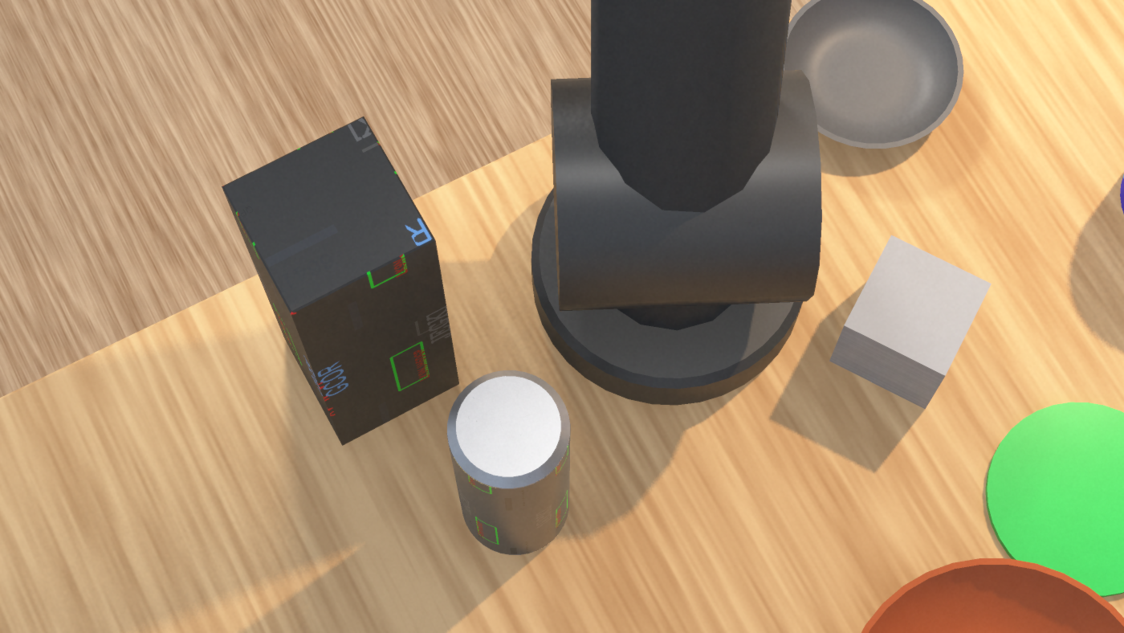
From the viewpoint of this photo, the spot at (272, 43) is 1796 mm away.
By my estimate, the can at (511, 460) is 806 mm from the camera.
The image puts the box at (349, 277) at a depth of 772 mm.
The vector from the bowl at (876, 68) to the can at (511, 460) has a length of 342 mm.
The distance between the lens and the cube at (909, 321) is 913 mm.
